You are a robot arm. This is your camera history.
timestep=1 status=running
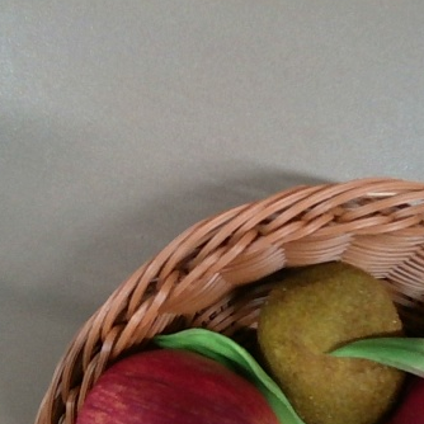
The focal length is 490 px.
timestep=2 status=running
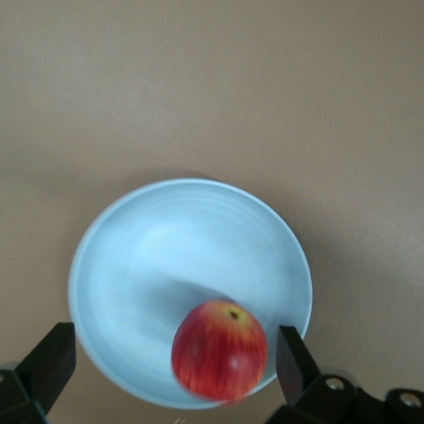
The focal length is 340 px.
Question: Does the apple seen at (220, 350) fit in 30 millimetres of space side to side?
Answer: Nope

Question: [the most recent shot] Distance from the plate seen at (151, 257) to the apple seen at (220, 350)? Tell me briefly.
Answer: Just about 96 millimetres.

